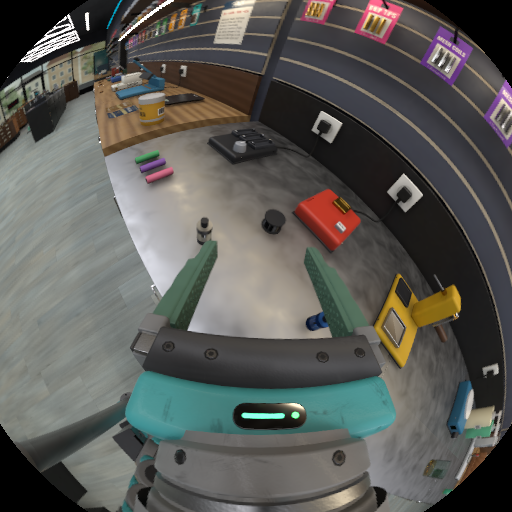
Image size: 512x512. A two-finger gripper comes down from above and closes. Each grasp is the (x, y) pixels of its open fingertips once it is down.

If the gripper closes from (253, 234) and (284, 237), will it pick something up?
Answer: No

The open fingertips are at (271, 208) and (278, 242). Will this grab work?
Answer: Yes

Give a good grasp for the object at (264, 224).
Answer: [[257, 216], [286, 231]]

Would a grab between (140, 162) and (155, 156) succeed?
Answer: No

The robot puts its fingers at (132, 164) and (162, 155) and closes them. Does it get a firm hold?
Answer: Yes

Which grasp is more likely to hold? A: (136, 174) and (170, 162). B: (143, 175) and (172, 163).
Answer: A

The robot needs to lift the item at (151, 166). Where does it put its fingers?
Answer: [[138, 173], [167, 162]]

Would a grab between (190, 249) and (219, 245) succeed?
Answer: No

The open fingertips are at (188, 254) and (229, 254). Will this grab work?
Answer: No

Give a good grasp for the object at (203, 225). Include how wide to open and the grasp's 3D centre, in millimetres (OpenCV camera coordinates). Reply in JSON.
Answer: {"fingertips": [[190, 233], [218, 232]], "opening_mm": 46, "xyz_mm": [-83, -36, 287]}

